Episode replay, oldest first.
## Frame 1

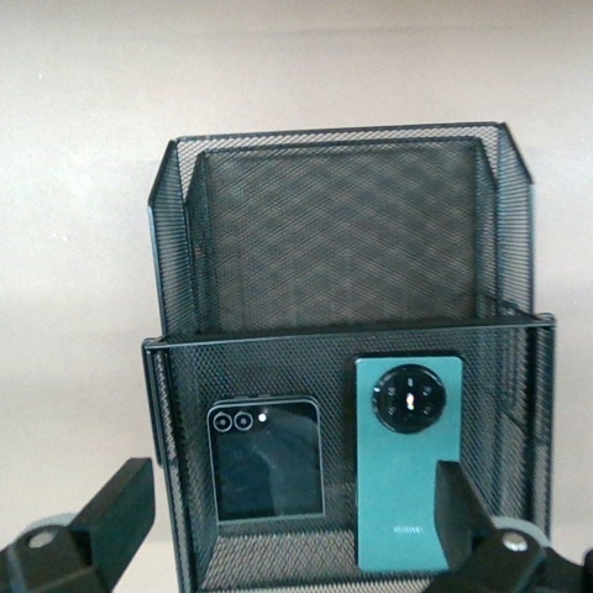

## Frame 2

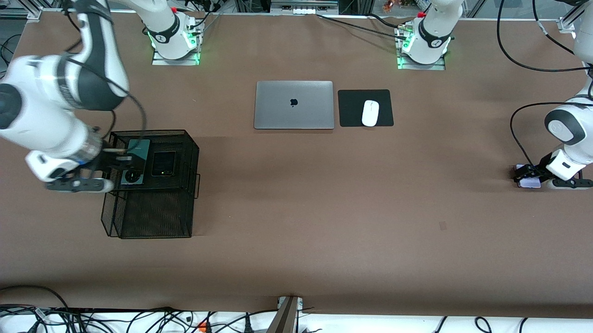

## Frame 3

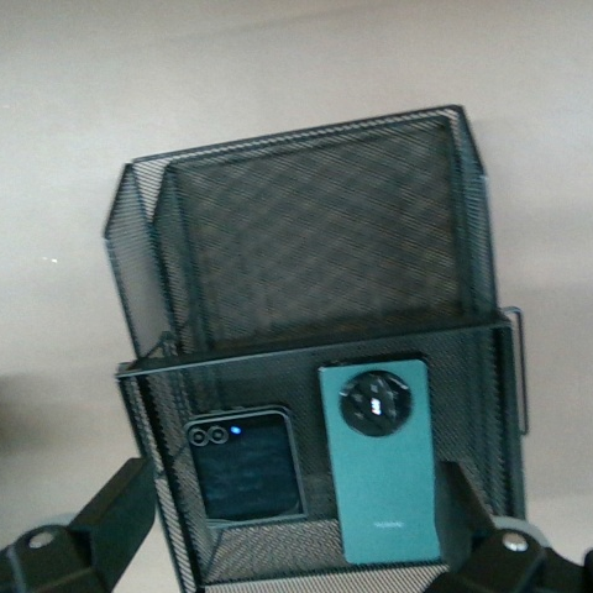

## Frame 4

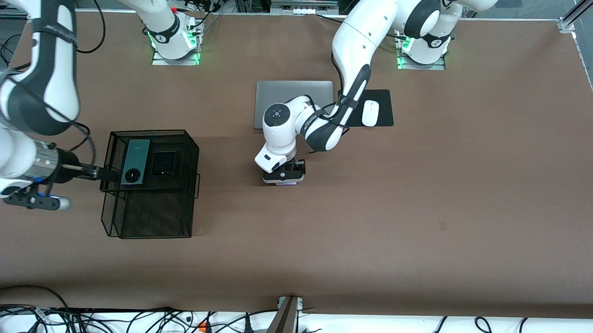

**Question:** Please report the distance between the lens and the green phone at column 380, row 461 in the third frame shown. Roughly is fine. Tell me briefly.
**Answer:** 32 cm, roughly.

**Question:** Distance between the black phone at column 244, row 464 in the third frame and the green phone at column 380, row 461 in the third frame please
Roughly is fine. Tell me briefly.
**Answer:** Somewhere around 9 cm.

